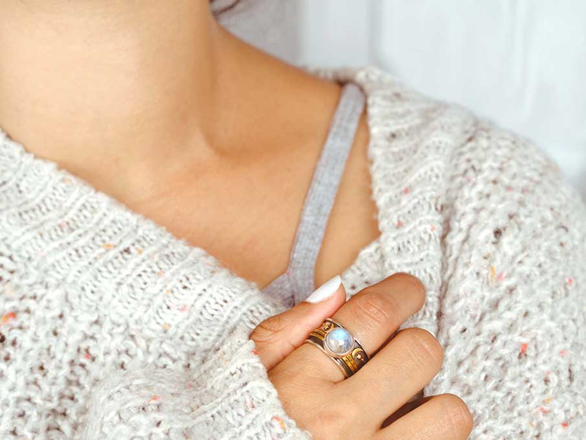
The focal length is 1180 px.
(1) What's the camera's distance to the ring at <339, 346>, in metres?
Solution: Roughly 0.451 metres from the viewpoint.
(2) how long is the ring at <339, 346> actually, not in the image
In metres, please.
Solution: It measures roughly 0.023 metres.
